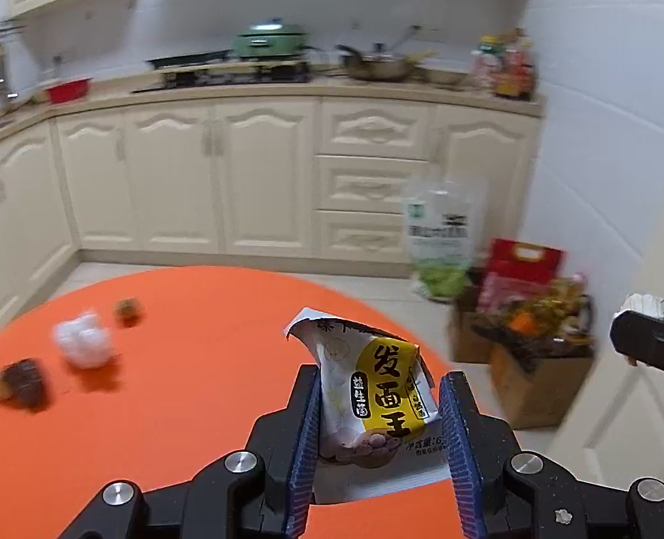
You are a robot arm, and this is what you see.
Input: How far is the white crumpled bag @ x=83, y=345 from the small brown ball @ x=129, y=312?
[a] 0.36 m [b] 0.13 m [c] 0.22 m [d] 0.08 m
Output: d
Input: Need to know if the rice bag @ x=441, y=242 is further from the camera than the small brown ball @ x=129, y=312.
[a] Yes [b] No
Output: a
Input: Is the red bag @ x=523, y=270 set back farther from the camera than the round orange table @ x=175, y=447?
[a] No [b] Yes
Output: b
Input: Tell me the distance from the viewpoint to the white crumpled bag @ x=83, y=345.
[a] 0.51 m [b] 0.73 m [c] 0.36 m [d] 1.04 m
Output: c
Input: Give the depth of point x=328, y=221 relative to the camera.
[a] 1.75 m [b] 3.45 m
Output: a
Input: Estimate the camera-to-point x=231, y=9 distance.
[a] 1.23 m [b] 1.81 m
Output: b
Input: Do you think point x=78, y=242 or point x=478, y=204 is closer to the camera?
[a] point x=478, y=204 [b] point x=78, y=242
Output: a
